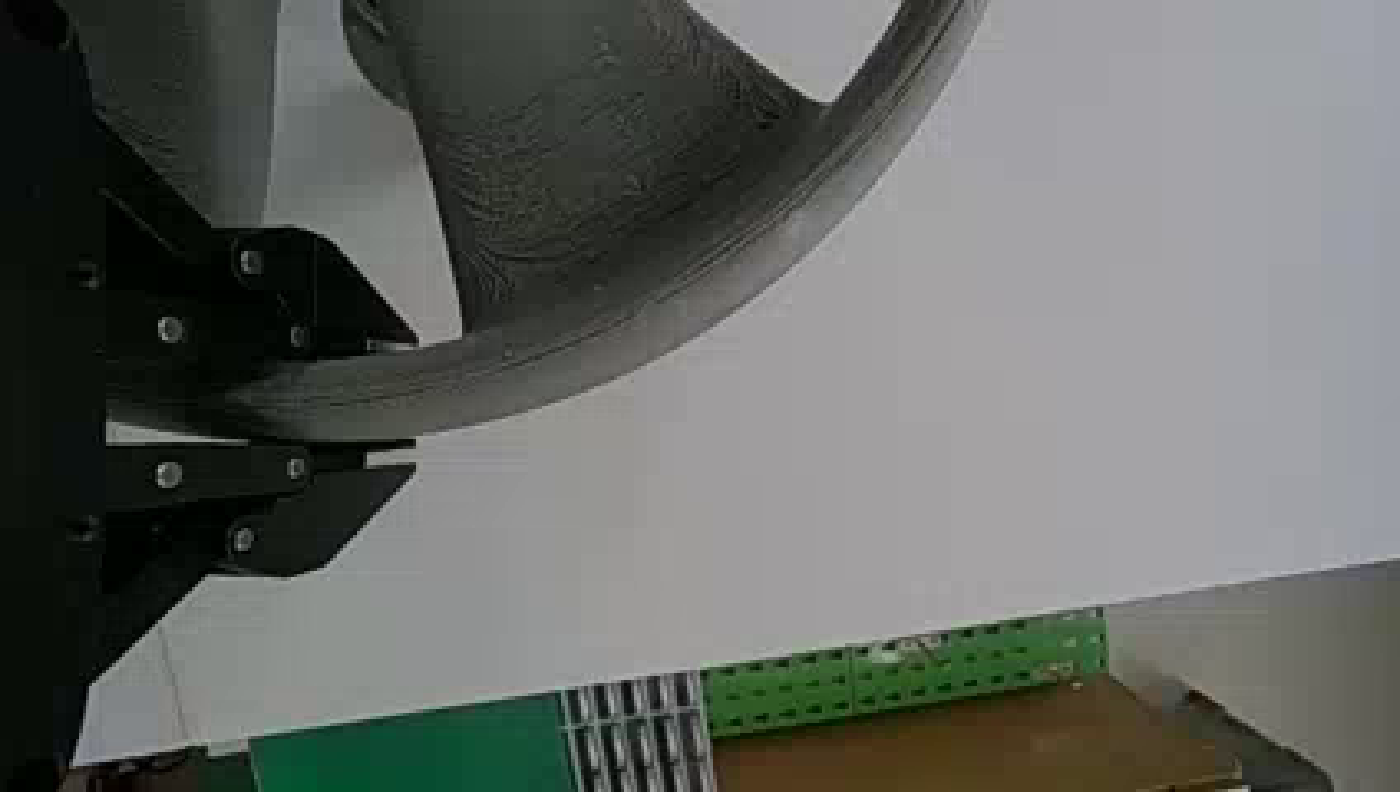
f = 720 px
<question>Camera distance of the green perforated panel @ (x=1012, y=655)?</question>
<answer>1309 mm.</answer>
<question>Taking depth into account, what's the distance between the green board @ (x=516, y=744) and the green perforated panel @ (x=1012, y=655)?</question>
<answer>926 mm.</answer>
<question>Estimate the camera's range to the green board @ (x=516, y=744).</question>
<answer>828 mm.</answer>
